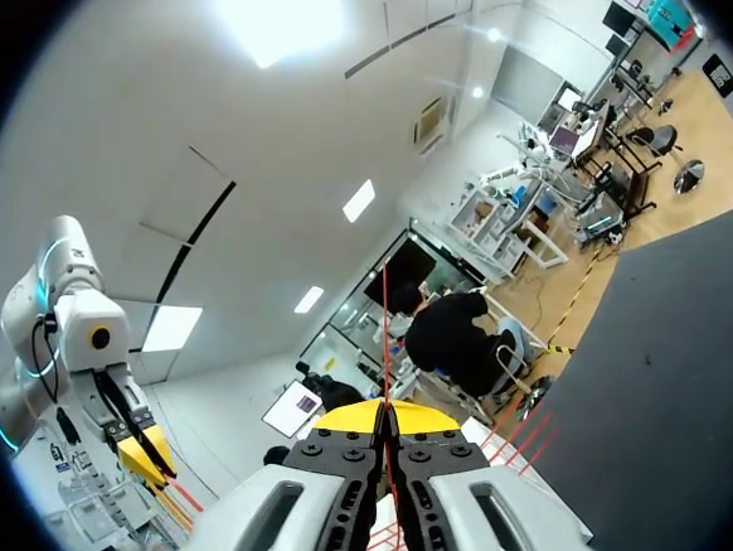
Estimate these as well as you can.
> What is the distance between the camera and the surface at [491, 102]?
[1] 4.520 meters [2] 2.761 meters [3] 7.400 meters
1
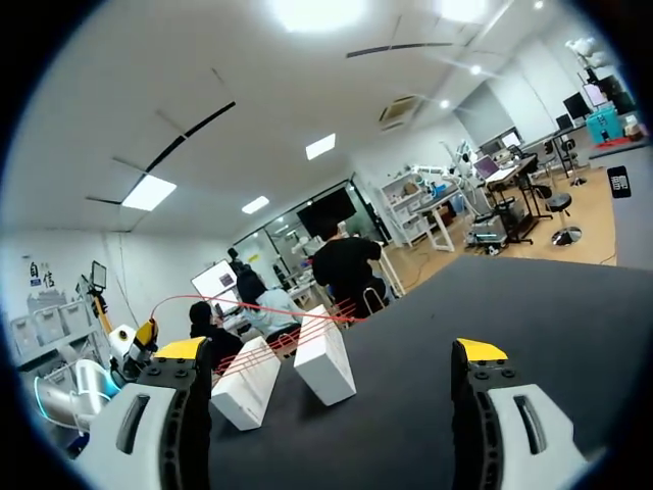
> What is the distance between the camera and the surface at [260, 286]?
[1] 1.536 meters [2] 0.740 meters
1
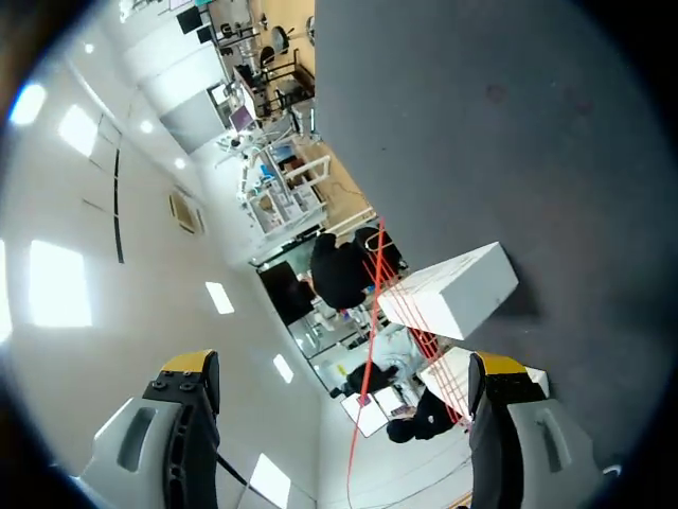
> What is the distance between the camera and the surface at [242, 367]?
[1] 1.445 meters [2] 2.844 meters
2
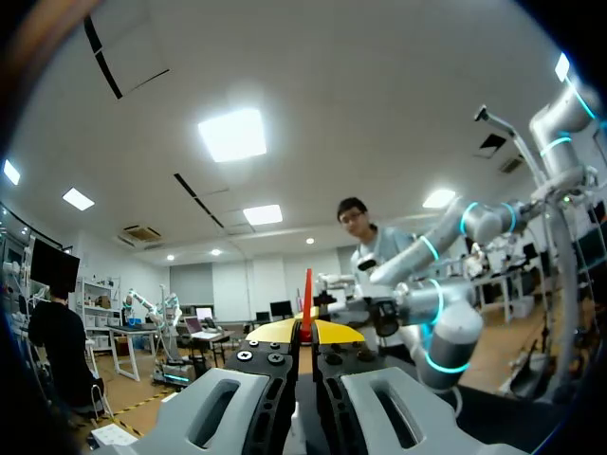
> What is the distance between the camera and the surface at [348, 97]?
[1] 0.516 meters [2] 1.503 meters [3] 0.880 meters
2
